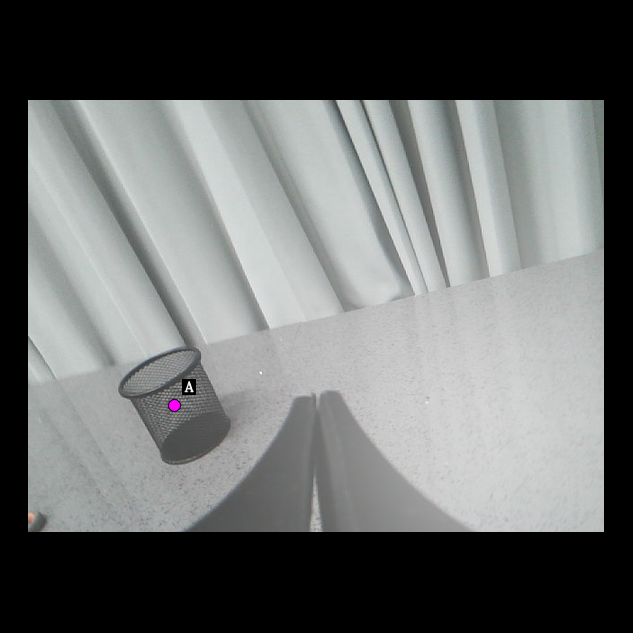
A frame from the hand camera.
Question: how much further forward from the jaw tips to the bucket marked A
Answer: 29 centimeters

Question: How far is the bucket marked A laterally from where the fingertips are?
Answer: left by 14 centimeters

